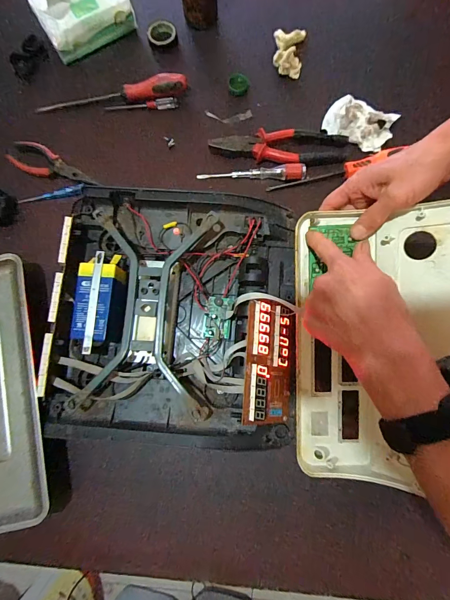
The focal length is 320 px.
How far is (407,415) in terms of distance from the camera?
24.6 cm

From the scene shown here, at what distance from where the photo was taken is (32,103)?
1.790 feet

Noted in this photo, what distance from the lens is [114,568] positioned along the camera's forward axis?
0.42 metres

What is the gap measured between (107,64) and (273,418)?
65.2 centimetres

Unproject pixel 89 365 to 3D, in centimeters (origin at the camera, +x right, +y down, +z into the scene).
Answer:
(-17.5, 8.4, 41.4)

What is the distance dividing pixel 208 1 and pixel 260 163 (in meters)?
0.28

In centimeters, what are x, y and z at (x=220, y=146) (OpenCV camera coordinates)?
(-0.7, -23.6, 49.1)

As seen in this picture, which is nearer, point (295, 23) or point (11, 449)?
point (11, 449)

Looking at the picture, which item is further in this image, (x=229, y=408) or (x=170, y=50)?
(x=170, y=50)

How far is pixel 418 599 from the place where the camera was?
0.39 m

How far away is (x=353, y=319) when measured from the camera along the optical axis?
28.9cm

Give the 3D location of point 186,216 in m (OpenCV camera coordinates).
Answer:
(-0.055, -0.117, 0.451)

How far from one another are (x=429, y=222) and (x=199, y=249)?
0.914 feet

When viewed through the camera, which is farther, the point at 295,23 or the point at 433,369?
the point at 295,23

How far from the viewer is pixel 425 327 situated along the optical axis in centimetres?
35.8

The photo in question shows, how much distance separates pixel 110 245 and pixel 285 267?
0.26m

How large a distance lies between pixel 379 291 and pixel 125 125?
497 mm

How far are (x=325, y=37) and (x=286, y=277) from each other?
0.50 meters

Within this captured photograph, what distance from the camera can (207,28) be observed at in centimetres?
55.5

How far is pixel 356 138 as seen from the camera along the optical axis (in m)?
0.50

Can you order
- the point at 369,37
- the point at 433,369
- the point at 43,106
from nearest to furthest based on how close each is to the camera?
the point at 433,369, the point at 43,106, the point at 369,37

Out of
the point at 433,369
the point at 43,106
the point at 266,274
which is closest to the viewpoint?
the point at 433,369

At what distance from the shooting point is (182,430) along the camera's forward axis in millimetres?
393
